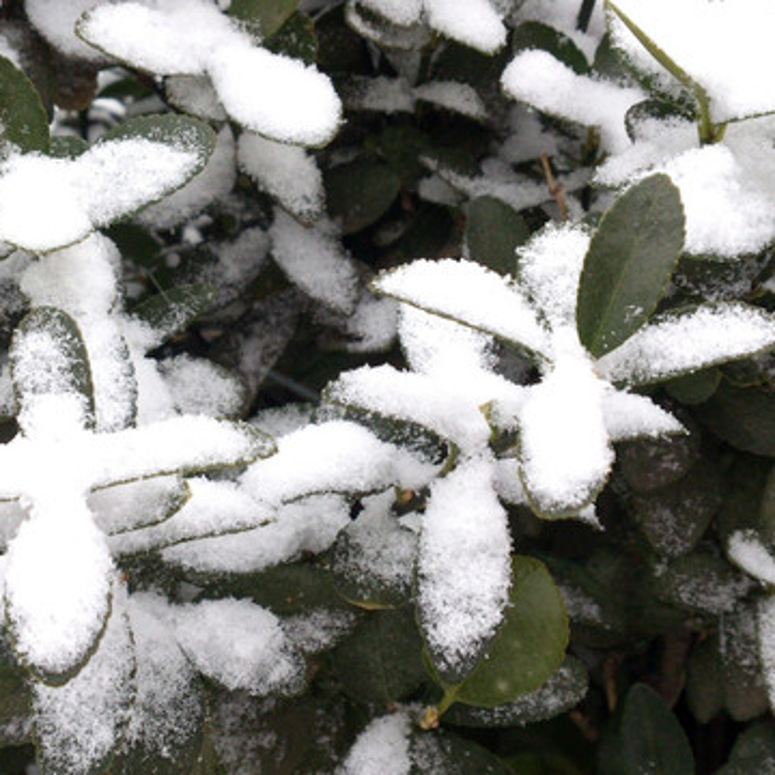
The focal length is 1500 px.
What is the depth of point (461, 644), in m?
0.35
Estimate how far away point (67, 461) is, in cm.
33.7
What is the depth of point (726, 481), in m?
0.46
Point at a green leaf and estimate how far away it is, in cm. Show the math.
Location: (629, 263)
Edges: (593, 354), (666, 177)
Apparent size = sqrt((666 - 593)**2 + (354 - 177)**2) = 191 px
Real size ~ 4.4 cm
Distance from the camera = focal length * real size / apparent size = 1500 * 4.4 / 191 = 34.6 cm
